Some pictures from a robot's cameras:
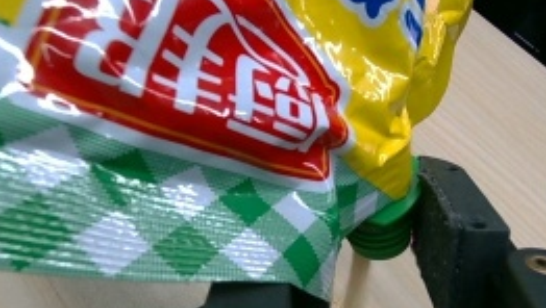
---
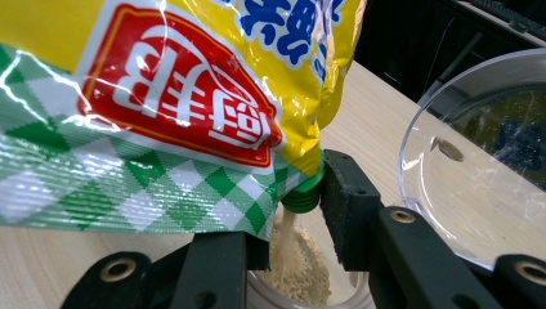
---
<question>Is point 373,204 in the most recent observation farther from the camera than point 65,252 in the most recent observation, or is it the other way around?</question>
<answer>I think point 65,252 in the most recent observation.</answer>
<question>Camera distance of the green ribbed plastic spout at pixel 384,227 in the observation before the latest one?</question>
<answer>I'd say 3.6 inches.</answer>
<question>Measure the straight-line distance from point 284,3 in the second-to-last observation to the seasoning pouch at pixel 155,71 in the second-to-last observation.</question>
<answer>~0.9 inches</answer>
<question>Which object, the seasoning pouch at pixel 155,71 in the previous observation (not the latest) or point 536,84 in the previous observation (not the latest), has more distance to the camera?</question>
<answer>I think point 536,84 in the previous observation (not the latest).</answer>
